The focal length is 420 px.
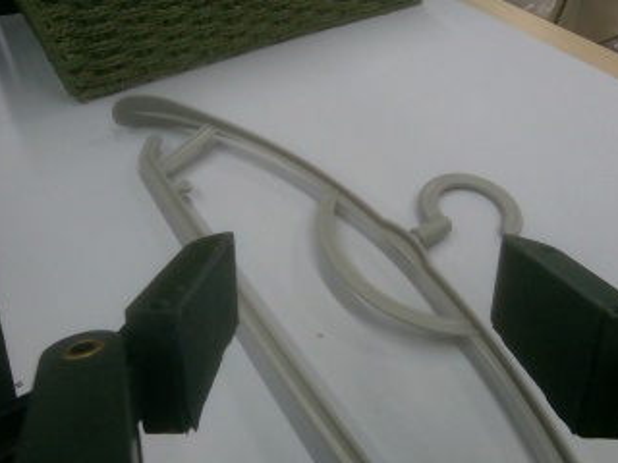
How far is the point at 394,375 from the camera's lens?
0.646ft

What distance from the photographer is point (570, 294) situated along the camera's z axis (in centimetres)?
7.5

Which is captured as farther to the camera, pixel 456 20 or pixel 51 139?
pixel 456 20

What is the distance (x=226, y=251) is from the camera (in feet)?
0.313

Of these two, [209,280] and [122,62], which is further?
[122,62]

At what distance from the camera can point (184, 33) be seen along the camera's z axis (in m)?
0.347

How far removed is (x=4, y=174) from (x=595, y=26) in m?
2.124

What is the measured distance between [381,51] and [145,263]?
29.5 centimetres

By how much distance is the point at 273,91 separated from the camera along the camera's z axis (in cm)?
35.0

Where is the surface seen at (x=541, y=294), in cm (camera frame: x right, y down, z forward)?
(4.7, 1.3, 8.3)

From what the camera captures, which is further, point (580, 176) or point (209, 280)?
point (580, 176)

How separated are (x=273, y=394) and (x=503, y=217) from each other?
0.575 ft

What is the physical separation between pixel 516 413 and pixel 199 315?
0.555ft

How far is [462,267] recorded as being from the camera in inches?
9.30

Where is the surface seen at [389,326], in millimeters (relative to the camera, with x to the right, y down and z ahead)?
(41, 49, 213)

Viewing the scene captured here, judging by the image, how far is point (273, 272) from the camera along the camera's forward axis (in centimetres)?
23.5

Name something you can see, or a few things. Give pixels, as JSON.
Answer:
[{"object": "table-top hanger", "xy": [383, 280]}]

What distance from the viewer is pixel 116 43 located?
323 millimetres
